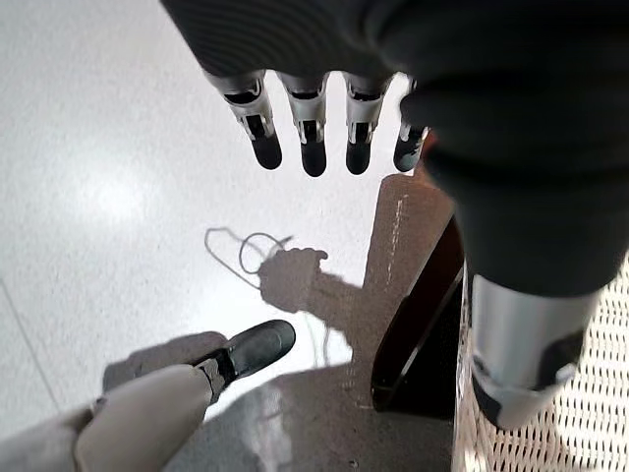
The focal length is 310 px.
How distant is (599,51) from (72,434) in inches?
10.70

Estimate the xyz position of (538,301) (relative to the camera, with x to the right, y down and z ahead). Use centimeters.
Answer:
(4.6, 1.0, 6.5)

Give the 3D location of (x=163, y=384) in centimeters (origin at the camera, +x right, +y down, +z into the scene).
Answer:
(-13.6, 11.3, 26.6)

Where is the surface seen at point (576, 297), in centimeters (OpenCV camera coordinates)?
(5.2, 0.9, 6.3)

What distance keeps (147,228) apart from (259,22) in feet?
1.726

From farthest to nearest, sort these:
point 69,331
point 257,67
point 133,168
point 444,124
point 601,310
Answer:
point 133,168 → point 69,331 → point 601,310 → point 257,67 → point 444,124

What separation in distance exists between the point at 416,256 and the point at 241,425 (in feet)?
1.388

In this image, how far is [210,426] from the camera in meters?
0.480

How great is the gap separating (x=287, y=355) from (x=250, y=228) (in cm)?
23.0

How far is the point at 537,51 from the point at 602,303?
0.954ft

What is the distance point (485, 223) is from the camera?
0.061m

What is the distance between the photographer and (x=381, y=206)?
23.90 inches

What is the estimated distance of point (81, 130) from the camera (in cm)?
52.8

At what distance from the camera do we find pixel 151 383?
0.262m

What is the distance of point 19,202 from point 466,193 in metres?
0.667

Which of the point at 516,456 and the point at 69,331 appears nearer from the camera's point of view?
the point at 516,456

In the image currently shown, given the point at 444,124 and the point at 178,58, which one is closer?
the point at 444,124

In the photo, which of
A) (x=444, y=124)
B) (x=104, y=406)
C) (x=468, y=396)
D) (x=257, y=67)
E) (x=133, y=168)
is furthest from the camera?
(x=133, y=168)

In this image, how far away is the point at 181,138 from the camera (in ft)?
1.827

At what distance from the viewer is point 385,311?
0.561 meters

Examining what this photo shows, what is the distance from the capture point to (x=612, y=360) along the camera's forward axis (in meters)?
0.233

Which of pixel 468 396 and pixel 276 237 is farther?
pixel 276 237

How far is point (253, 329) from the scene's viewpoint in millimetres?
506
